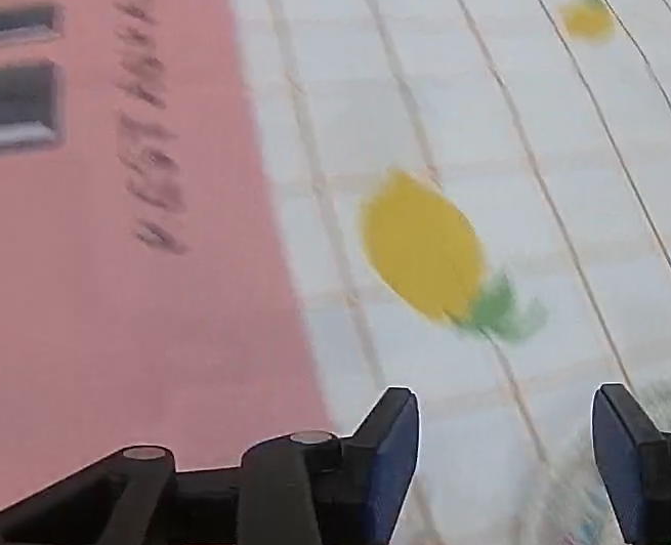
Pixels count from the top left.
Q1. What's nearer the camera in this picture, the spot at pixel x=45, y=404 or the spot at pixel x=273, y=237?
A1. The spot at pixel x=45, y=404.

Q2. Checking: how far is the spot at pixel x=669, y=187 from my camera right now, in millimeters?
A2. 347mm.

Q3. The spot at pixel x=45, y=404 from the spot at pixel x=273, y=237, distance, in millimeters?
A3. 105mm.

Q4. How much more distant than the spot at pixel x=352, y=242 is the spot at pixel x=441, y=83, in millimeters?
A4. 49mm.

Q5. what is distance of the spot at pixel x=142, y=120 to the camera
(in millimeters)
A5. 302mm.

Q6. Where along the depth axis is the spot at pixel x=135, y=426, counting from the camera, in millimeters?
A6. 247mm.

